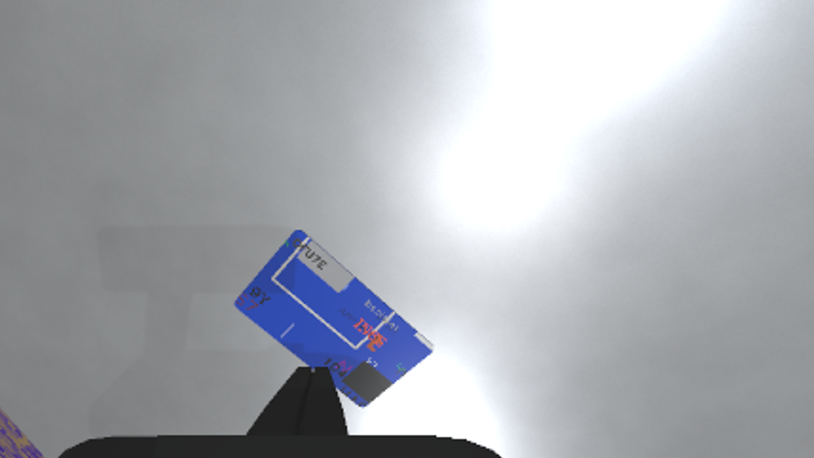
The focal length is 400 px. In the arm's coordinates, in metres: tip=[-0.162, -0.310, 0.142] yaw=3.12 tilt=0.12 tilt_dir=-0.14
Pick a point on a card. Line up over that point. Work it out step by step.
Card: pixel (333, 320)
Going straight down, the gripper lands at: (341, 320)
Error right in the picture ≈ -0.004 m
Error up in the picture ≈ 0.000 m
Picture right, in the arm's axes = (cos(yaw), sin(yaw)) = (cos(3.12), sin(3.12)) = (-1.000, 0.022)
Picture up, in the arm's axes = (-sin(yaw), cos(yaw)) = (-0.022, -1.000)
Move = error right · picture right + error up · picture up = -0.004 · (-1.000, 0.022) + 0.000 · (-0.022, -1.000) = (0.004, 0.000) m
New position = tip + move = (-0.162, -0.310) + (0.004, 0.000) = (-0.158, -0.310) m
Distance to move = √(0.004² + 0.000²) = 0.004 m
Lined up to begin with (within 0.02 m)? 0.004 < 0.02, so yes
